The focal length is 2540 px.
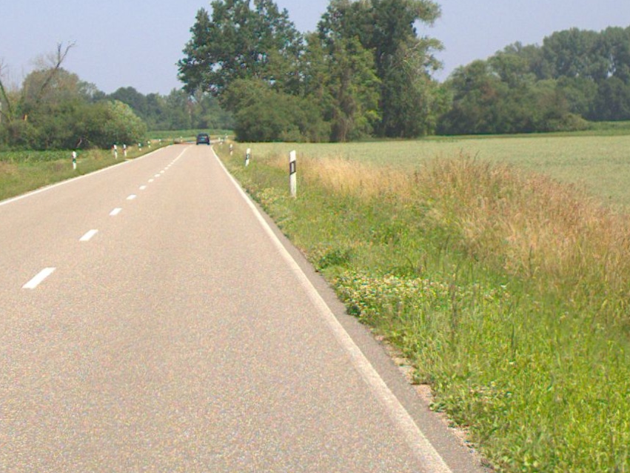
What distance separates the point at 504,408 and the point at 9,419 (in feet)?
8.72

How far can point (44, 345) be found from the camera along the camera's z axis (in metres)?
18.5

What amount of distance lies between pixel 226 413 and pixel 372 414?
807 mm

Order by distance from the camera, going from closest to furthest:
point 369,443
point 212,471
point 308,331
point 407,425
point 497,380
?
1. point 212,471
2. point 369,443
3. point 407,425
4. point 497,380
5. point 308,331

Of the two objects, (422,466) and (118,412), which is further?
(118,412)

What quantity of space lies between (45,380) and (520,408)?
3.61 m

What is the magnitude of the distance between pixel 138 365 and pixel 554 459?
5622 millimetres

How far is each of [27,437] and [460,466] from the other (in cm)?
235

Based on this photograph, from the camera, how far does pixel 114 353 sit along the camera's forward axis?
17.8 meters

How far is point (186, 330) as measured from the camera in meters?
19.9

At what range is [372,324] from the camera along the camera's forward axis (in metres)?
20.4

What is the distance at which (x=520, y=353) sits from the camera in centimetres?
1398

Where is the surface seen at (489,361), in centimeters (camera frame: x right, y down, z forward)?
(108, 77, 1583)

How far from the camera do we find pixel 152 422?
13600 mm

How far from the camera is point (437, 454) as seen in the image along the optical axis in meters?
12.3

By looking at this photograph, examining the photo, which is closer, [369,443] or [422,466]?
[422,466]

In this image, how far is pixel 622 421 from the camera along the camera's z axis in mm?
11726

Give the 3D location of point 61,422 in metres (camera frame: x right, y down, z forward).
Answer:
(-1.37, 0.99, 13.70)

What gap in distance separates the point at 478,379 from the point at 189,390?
1.76 metres

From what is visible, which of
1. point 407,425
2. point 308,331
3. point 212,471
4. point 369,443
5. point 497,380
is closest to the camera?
point 212,471

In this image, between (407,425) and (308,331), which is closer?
(407,425)

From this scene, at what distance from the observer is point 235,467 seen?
11.8 metres

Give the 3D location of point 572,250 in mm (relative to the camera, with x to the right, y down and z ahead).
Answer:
(2432, 125, 24089)
